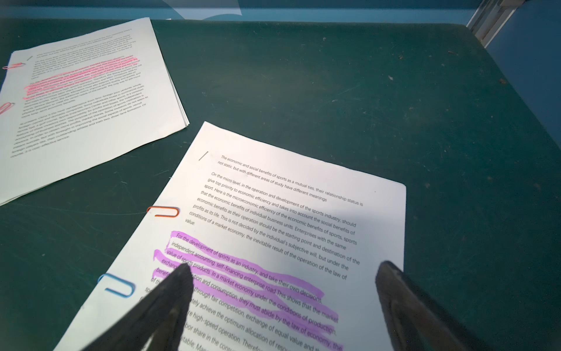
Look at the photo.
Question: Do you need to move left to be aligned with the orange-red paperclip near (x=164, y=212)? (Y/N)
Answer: Y

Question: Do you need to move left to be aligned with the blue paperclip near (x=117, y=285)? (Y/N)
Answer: Y

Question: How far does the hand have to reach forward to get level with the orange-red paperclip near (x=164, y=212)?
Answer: About 7.8 cm

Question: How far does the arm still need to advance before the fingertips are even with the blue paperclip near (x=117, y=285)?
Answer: About 3.2 cm

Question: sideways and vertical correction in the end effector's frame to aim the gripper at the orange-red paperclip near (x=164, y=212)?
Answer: Left by 10.8 cm; down by 2.8 cm

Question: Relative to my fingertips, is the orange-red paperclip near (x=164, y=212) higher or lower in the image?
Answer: Higher

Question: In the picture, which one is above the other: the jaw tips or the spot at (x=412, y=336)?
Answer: The jaw tips

